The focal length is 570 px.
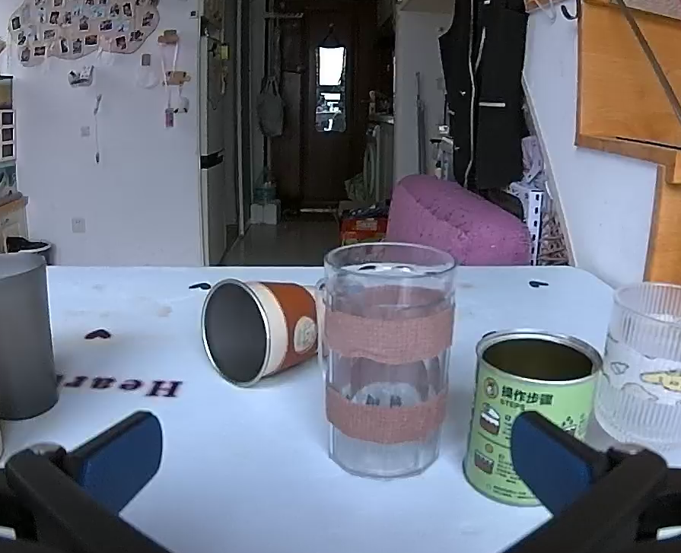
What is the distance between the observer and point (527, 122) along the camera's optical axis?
1.034 m

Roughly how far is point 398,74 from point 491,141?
194.5 centimetres

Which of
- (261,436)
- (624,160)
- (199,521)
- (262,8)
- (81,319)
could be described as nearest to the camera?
(199,521)

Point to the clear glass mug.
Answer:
(388, 357)

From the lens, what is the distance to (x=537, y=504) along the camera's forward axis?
0.965ft

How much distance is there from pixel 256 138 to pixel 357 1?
150.9cm

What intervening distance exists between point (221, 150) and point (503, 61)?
2.588m

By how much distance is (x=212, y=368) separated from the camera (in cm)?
46.8

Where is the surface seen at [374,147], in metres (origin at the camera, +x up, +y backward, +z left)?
(0.923, -3.991, -0.245)

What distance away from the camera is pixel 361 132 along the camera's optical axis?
15.564ft

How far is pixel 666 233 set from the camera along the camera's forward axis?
1.867ft

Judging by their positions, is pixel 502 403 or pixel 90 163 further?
pixel 90 163

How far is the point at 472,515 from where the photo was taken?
0.292 meters

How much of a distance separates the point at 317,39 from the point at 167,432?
469.7 centimetres

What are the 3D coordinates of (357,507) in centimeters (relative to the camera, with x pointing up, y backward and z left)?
(-13.1, -30.1, -0.9)

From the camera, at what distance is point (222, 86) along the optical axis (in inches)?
131.48

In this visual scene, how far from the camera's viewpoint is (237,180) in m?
3.947
